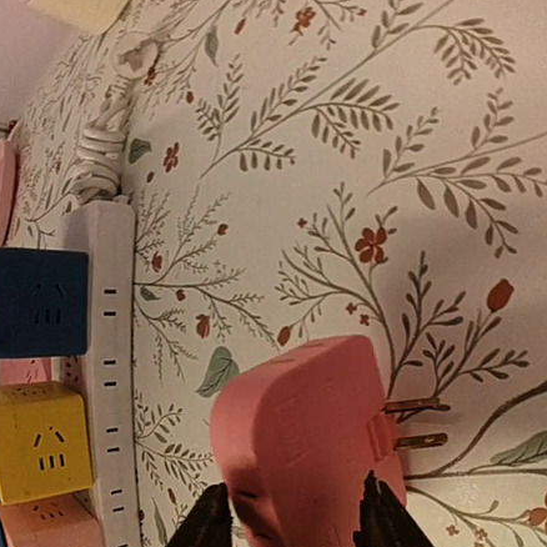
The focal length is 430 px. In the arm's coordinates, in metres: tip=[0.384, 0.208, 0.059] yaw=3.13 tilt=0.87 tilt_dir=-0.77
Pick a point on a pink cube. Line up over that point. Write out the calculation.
Pink cube: pixel (54, 536)
Where the gripper would land: (296, 501)
Error right in the picture ≈ -0.183 m
Error up in the picture ≈ -0.083 m
Picture right, in the arm's axes = (cos(yaw), sin(yaw)) = (cos(3.13), sin(3.13)) = (-1.000, 0.012)
Picture up, in the arm's axes = (-sin(yaw), cos(yaw)) = (-0.012, -1.000)
Move = error right * picture right + error up * picture up = -0.183 * (-1.000, 0.012) + (-0.083) * (-0.012, -1.000) = (0.184, 0.081) m
Goal = tip + move = (0.384, 0.208) + (0.184, 0.081) = (0.568, 0.289) m
Distance to move = sqrt(0.184^2 + 0.081^2) = 0.201 m
Lined up before the move (within 0.02 m)? 0.201 >= 0.02, so no
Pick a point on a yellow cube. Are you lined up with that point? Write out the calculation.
Yellow cube: pixel (31, 423)
Where the gripper would land: (296, 501)
Error right in the picture ≈ -0.167 m
Error up in the picture ≈ -0.008 m (as if seen from straight overhead; perspective puts the point's pixel above the landing spot)
Picture right, in the arm's axes = (cos(yaw), sin(yaw)) = (cos(3.13), sin(3.13)) = (-1.000, 0.012)
Picture up, in the arm's axes = (-sin(yaw), cos(yaw)) = (-0.012, -1.000)
Move = error right * picture right + error up * picture up = -0.167 * (-1.000, 0.012) + (-0.008) * (-0.012, -1.000) = (0.167, 0.006) m
Goal = tip + move = (0.384, 0.208) + (0.167, 0.006) = (0.551, 0.214) m
Distance to move = sqrt(0.167^2 + 0.006^2) = 0.167 m
Lined up (within 0.02 m)? 0.167 >= 0.02, so no
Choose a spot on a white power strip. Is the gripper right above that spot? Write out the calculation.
White power strip: pixel (101, 229)
Where the gripper would land: (296, 501)
Error right in the picture ≈ -0.163 m
Error up in the picture ≈ 0.101 m
Picture right, in the arm's axes = (cos(yaw), sin(yaw)) = (cos(3.13), sin(3.13)) = (-1.000, 0.012)
Picture up, in the arm's axes = (-sin(yaw), cos(yaw)) = (-0.012, -1.000)
Move = error right * picture right + error up * picture up = -0.163 * (-1.000, 0.012) + 0.101 * (-0.012, -1.000) = (0.162, -0.103) m
Goal = tip + move = (0.384, 0.208) + (0.162, -0.103) = (0.546, 0.105) m
Distance to move = sqrt(0.162^2 + (-0.103)^2) = 0.192 m
Lined up (within 0.02 m)? 0.192 >= 0.02, so no
